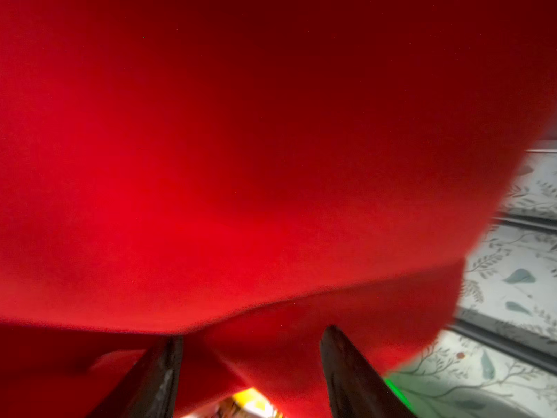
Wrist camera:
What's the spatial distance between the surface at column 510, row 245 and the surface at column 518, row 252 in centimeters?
1.1 centimeters

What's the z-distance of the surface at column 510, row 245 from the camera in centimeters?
36.1 centimeters

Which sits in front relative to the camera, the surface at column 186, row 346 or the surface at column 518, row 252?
the surface at column 186, row 346

